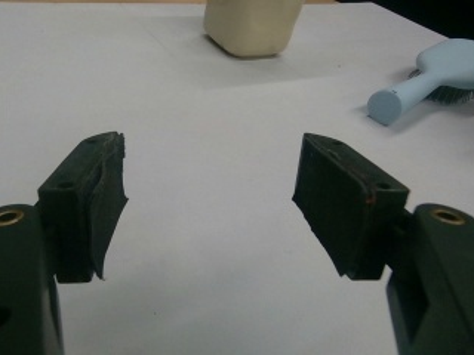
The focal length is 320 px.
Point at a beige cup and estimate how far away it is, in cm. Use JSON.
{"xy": [249, 25], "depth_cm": 31.5}
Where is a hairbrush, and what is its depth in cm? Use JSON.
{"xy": [461, 62], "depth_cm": 33.6}
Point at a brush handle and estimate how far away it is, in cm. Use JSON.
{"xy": [393, 99], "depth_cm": 27.6}
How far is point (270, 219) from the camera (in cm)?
18.6
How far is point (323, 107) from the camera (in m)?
0.30
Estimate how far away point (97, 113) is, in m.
0.23
